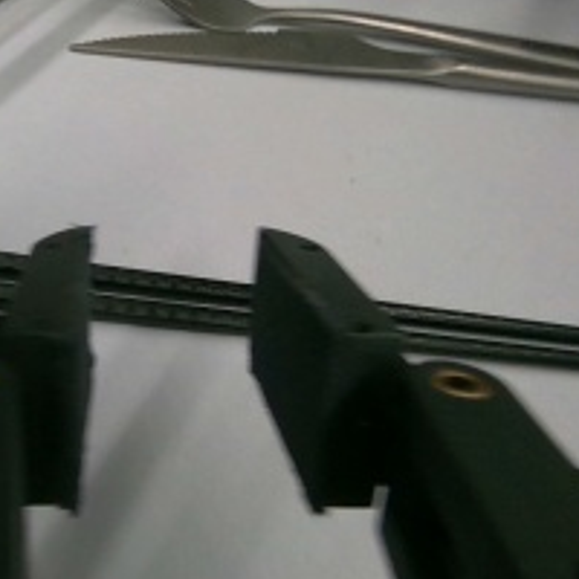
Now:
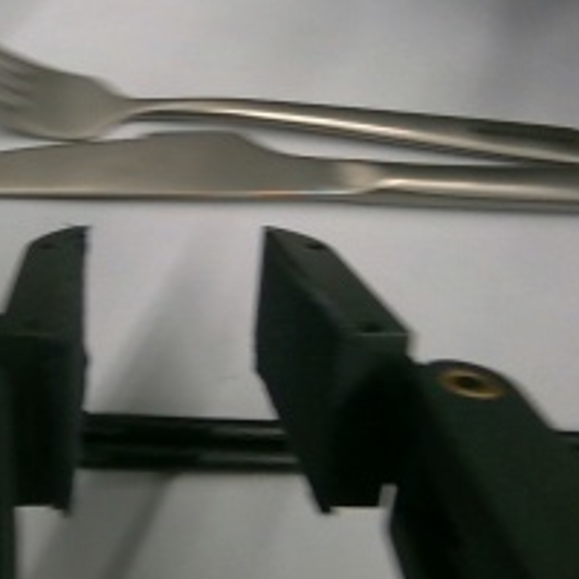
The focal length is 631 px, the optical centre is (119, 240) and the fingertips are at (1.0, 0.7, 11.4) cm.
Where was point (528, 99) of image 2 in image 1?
[561, 30]
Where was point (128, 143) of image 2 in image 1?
[264, 35]
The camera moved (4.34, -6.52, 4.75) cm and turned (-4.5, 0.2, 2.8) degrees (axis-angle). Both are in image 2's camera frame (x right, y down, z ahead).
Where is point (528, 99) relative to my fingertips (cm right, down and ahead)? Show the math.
Same point in image 1: (561, 30)
Lens distortion: small
Corrected for the turn = (561, 30) rotated by (4.5, -0.2, -2.8) degrees = (559, -48)
Disparity in y = -48 - 99 = -147 px
Pixels from centre = -48 - 240 = -288 px
Depth = (focal length * move down - pixels from centre * move ahead) / disparity = (631 * (-6.52) - (-288) * 4.75) / (-147) = (-4114.12 - (-1368)) / (-147) = -2746.12 / (-147) = 18.7 cm
Right of the camera: about 12.3 cm
Down from the camera: about -4.2 cm
From the fingertips = (right, down, depth) - fingertips = (12.3, -4.2, 18.7) - (1.0, 0.7, 11.4) = (11.3, -4.9, 7.3) cm
Would the fingertips close on that exact spot? no
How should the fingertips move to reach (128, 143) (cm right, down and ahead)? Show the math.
Same point in image 1: (264, 35)
Lens distortion: small
Corrected for the turn = (264, 35) rotated by (4.5, -0.2, -2.8) degrees = (254, -28)
Disparity in y = -28 - 143 = -171 px
Pixels from centre = -28 - 240 = -268 px
Depth = (focal length * move down - pixels from centre * move ahead) / disparity = (631 * (-6.52) - (-268) * 4.75) / (-171) = (-4114.12 - (-1273)) / (-171) = -2841.12 / (-171) = 16.6 cm
Right of the camera = (x - centre x) * depth / focal length = (128 - 119) * 16.6 / 631 = 0.2 cm
Down from the camera = (y - centre y) * depth / focal length = (143 - 240) * 16.6 / 631 = -2.6 cm
From the fingertips = (right, down, depth) - fingertips = (0.2, -2.6, 16.6) - (1.0, 0.7, 11.4) = (-0.8, -3.3, 5.2) cm
Would the fingertips close on that exact spot? no
